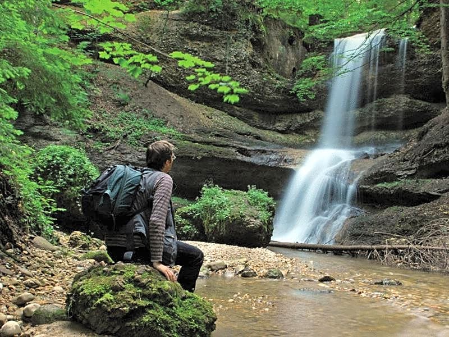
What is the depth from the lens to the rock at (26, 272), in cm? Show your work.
Opposite edges: (18, 268), (33, 276)
Actual size parallel to the image plane ≈ 17.8 cm
Apparent size = √((33 - 18)² + (276 - 268)²) = 17 px
Focal length ≈ 370 px
Distance = focal length · actual size / apparent size = 370 · 17.8 / 17 = 387.4 cm
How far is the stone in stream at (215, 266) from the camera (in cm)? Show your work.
Opposite edges: (207, 268), (226, 263)
Actual size parallel to the image plane ≈ 33.1 cm
Apparent size = √((226 - 207)² + (268 - 263)²) = 20 px
Distance = focal length · actual size / apparent size = 370 · 33.1 / 20 = 612.4 cm
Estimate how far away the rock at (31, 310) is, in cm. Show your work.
Opposite edges: (35, 303), (24, 316)
Actual size parallel to the image plane ≈ 13.9 cm
Apparent size = √((35 - 24)² + (316 - 303)²) = 17 px
Distance = focal length · actual size / apparent size = 370 · 13.9 / 17 = 302.5 cm
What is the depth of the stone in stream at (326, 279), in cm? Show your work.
Opposite edges: (318, 279), (334, 278)
Actual size parallel to the image plane ≈ 25.6 cm
Apparent size = √((334 - 318)² + (279 - 278)²) = 16 px
Distance = focal length · actual size / apparent size = 370 · 25.6 / 16 = 592.0 cm
